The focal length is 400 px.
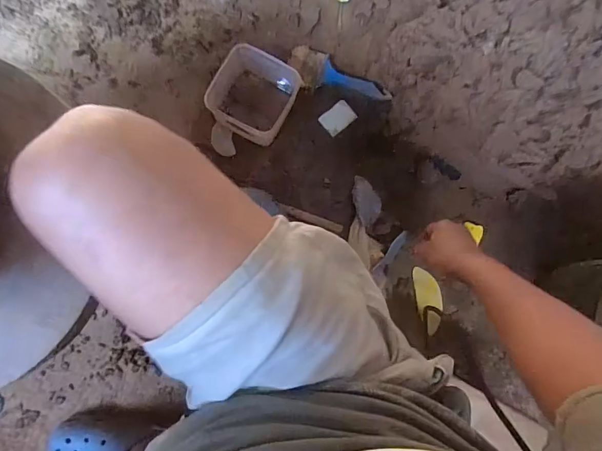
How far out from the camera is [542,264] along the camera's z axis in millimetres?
800

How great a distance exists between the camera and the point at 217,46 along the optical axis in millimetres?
752

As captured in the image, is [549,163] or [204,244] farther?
[549,163]

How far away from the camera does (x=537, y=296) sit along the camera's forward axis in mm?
427

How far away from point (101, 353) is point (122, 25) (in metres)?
0.59

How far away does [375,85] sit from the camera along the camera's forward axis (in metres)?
0.74

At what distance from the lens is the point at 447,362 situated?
417 mm

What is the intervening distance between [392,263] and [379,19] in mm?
463

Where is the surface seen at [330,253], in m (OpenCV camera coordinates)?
(0.030, 0.028, 0.407)

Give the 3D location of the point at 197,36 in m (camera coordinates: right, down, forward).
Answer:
(-0.193, -0.352, 0.751)

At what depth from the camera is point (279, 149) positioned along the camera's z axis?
29.35 inches

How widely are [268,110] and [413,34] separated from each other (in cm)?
29.2

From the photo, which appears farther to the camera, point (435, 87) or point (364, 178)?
point (364, 178)

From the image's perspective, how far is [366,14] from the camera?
2.522 ft

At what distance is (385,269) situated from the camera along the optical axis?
726 mm

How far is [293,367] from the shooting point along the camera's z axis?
325 millimetres

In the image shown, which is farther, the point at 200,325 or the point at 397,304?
the point at 397,304

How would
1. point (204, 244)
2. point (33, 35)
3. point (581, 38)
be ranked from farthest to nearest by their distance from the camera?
point (33, 35) → point (581, 38) → point (204, 244)

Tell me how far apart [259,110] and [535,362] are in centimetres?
56.6

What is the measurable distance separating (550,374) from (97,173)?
42.7 centimetres

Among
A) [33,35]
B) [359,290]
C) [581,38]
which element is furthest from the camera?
[33,35]

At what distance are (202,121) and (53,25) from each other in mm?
316

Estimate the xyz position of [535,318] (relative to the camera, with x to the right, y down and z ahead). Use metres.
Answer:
(0.240, 0.095, 0.413)
